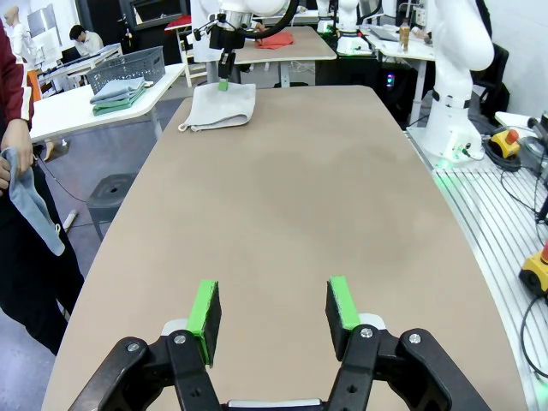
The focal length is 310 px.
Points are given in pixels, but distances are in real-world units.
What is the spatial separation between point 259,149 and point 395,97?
1.901 meters

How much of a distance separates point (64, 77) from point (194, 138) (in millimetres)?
3504

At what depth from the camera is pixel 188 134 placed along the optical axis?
0.730 metres

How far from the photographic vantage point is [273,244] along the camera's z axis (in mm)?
448

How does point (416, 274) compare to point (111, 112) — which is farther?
point (111, 112)

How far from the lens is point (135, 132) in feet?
9.398

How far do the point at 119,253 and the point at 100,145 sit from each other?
2861mm

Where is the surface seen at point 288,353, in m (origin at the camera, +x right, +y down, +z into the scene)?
(0.017, 0.160, 0.324)

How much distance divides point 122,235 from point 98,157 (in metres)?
2.571

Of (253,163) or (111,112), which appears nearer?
(253,163)

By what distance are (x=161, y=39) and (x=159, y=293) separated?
4.365m

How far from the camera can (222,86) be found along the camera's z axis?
81.8cm

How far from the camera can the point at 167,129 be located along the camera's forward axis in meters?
0.773

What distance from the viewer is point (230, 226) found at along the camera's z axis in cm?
48.1

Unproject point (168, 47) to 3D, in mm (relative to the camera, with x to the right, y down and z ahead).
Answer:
(-1469, -2284, 3768)

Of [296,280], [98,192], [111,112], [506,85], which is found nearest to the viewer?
[296,280]

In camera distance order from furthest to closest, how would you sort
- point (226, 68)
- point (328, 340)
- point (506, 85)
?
point (506, 85)
point (226, 68)
point (328, 340)

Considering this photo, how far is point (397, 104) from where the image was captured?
2213 mm

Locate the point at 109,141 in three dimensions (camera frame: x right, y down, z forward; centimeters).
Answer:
(-166.1, -69.8, 279.5)

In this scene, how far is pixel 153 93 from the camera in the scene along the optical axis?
3.454 ft

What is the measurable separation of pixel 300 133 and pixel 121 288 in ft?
1.627

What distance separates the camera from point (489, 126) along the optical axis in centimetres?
260.5

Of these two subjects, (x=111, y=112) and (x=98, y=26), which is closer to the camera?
(x=111, y=112)
